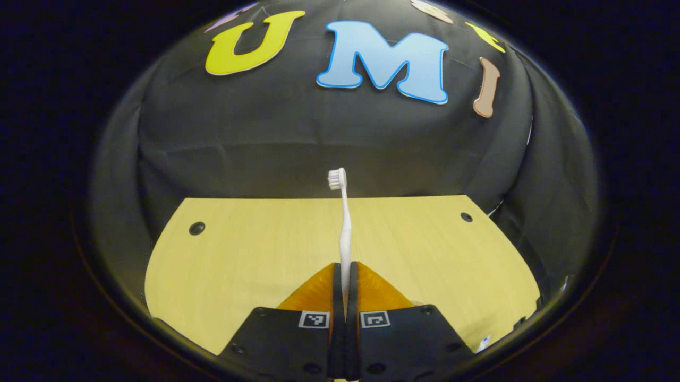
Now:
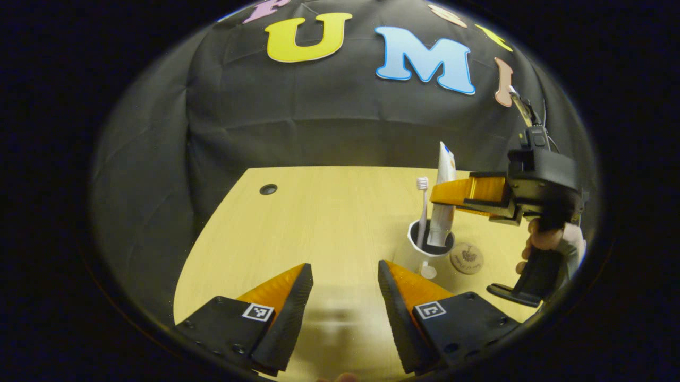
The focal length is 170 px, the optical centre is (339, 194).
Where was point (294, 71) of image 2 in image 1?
[227, 85]
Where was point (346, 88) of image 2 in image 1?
[277, 105]
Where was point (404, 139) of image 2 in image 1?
[349, 164]
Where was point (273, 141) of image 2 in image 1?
[206, 168]
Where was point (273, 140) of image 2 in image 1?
[206, 167]
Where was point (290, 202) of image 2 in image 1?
[216, 245]
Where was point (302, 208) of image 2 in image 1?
[224, 254]
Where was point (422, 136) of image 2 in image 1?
[371, 159]
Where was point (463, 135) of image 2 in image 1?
[428, 154]
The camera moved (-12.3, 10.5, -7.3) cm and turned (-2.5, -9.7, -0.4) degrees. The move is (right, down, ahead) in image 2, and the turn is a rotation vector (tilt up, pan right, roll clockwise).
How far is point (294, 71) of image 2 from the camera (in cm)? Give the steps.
In image 1: (227, 85)
Lens distortion: too large to triangulate
Estimated depth: about 41.6 cm
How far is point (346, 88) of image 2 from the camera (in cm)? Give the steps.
In image 1: (277, 105)
Lens distortion: too large to triangulate
Estimated depth: about 46.3 cm
